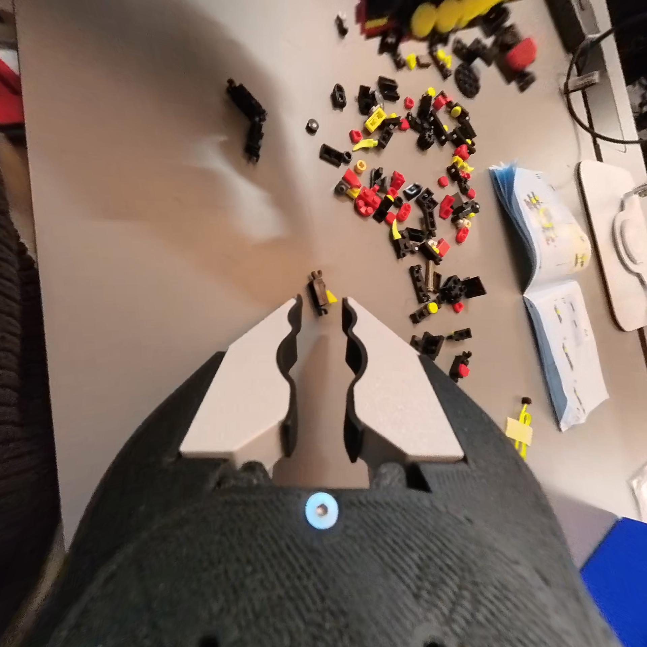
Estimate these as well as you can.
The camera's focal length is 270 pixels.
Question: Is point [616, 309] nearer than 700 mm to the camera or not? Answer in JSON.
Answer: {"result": true}

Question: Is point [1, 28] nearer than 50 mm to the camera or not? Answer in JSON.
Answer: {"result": false}

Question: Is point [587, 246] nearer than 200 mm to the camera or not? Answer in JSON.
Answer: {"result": false}

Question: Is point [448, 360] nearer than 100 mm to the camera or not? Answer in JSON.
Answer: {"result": false}

